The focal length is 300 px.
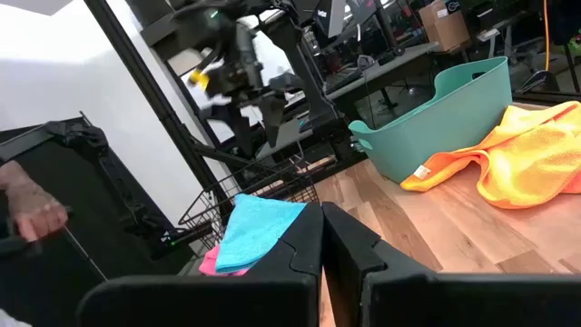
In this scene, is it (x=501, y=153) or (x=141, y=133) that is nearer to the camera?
(x=501, y=153)

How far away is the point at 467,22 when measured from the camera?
2.196 meters

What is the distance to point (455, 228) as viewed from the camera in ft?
1.224

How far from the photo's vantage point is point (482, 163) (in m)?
0.438

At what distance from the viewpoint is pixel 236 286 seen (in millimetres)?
35

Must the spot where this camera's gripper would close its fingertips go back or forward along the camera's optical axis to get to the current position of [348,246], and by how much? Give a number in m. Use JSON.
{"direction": "back", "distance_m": 0.038}

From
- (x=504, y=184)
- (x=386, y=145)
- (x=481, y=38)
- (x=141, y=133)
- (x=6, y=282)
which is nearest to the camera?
(x=504, y=184)

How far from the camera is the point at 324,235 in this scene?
85 millimetres

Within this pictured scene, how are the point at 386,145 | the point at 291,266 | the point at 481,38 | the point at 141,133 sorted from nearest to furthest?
the point at 291,266
the point at 386,145
the point at 481,38
the point at 141,133

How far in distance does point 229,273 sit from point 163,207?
293.4cm

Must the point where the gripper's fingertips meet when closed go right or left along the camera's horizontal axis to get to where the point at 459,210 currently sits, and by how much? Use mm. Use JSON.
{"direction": "right", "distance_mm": 213}

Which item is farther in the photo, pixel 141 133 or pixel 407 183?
pixel 141 133

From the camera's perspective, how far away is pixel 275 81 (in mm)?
433

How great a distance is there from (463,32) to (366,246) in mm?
2738

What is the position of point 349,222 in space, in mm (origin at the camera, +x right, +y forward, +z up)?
(16, 87, -17)

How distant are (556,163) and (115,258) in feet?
8.651

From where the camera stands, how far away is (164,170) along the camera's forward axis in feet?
10.428

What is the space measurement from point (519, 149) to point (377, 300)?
0.478 m

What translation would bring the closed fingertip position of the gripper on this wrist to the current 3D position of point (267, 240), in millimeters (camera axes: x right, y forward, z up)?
(-55, 364, -103)

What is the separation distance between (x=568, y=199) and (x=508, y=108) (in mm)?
214

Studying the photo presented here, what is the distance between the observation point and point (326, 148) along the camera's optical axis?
84.1cm

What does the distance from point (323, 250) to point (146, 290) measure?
0.058m

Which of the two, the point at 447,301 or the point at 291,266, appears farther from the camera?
the point at 291,266

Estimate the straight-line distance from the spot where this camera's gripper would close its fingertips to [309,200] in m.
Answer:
0.590

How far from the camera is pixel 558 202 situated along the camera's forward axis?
32.9 cm

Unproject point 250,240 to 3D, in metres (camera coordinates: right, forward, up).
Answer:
(-0.073, 0.482, -0.124)

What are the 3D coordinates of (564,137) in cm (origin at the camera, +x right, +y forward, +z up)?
(34.9, 38.0, 3.5)
